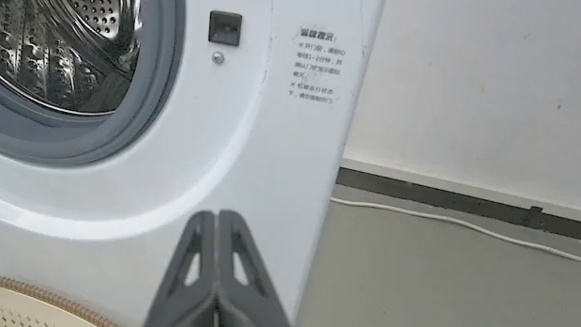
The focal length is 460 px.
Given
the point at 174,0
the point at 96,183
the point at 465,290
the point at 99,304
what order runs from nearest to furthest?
1. the point at 174,0
2. the point at 96,183
3. the point at 99,304
4. the point at 465,290

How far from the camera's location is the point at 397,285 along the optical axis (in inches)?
31.87

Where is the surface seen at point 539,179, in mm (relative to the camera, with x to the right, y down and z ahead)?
(442, 31, 918)

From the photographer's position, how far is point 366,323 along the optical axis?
2.402 ft

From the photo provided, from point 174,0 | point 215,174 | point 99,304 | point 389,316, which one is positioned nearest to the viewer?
point 174,0

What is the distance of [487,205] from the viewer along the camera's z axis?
3.140ft

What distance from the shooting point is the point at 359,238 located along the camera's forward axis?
2.926ft

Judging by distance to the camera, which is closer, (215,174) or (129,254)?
(215,174)

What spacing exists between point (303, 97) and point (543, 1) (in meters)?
0.61

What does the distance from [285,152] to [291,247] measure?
94 millimetres

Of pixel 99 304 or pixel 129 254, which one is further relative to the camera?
pixel 99 304

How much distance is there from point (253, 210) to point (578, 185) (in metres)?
0.76

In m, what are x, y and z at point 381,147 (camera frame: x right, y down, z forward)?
(0.170, -0.030, 0.947)

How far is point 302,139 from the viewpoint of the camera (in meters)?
0.34

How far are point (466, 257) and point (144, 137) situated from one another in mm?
697

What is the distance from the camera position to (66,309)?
0.49 meters

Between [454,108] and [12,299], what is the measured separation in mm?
771

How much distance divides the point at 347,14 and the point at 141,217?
10.53 inches

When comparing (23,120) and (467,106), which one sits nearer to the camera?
(23,120)

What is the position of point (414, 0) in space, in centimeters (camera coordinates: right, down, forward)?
(19.0, -25.8, 79.6)

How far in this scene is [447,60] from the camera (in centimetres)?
83.8

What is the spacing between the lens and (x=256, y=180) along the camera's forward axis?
362 millimetres

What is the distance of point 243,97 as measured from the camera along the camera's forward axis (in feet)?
1.14
